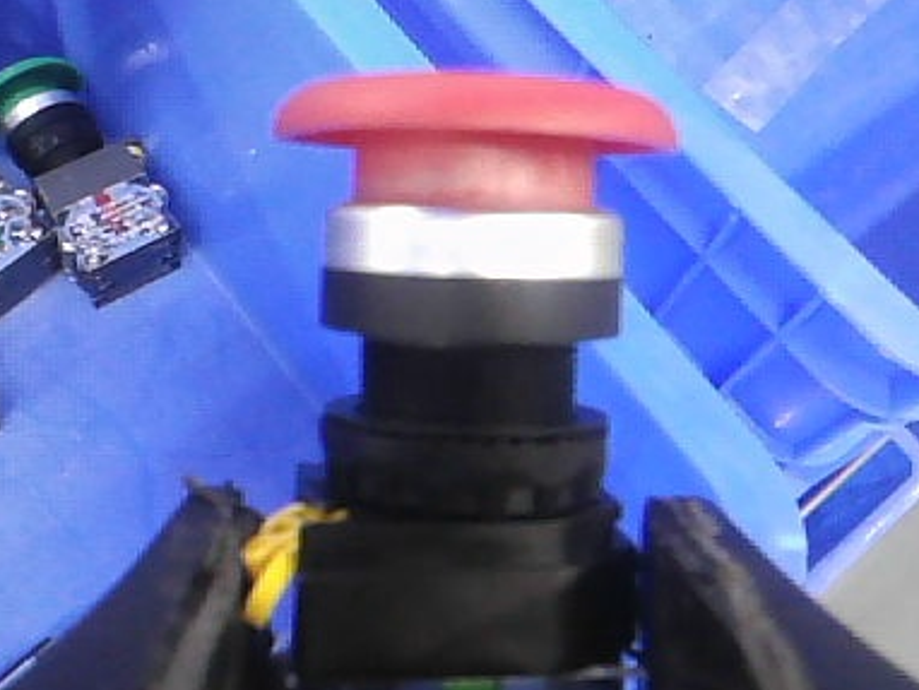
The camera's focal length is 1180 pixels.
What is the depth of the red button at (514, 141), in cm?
11.1
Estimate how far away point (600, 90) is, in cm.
10.6
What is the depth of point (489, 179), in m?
0.105
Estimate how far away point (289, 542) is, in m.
0.105
